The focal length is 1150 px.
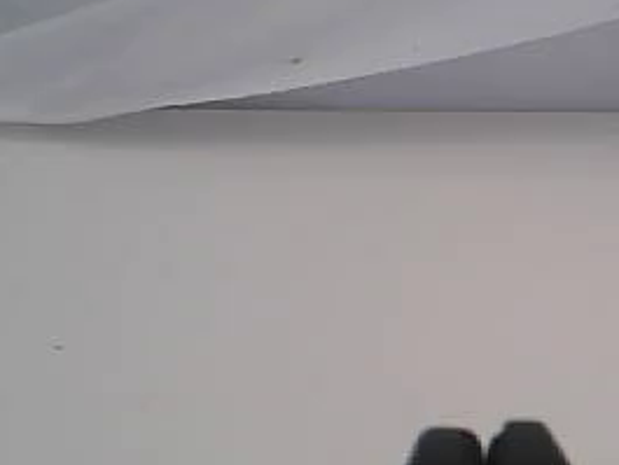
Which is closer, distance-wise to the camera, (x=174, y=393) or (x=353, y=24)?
(x=174, y=393)

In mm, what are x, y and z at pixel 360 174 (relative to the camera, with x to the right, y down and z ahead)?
(25, -28, 553)

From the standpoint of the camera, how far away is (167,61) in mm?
592

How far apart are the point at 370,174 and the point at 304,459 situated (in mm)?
208

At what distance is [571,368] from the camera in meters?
0.413

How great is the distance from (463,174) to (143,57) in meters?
0.171

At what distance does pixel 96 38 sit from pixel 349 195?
6.04 inches

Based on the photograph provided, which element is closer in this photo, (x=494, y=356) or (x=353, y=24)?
(x=494, y=356)

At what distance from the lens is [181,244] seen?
503mm

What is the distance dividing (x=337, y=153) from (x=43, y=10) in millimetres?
156

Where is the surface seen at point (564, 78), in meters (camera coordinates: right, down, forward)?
(0.137, -0.084, 0.612)

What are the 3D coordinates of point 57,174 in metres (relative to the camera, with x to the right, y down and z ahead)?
(-0.117, -0.027, 0.568)

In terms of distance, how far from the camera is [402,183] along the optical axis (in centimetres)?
54.4

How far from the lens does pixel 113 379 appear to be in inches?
16.46

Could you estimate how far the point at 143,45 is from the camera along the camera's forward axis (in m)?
0.588

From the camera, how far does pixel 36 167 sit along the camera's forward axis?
0.577 metres

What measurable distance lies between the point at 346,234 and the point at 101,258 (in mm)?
102

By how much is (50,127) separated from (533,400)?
32.4cm

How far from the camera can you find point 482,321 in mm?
439

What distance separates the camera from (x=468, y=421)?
0.387 m
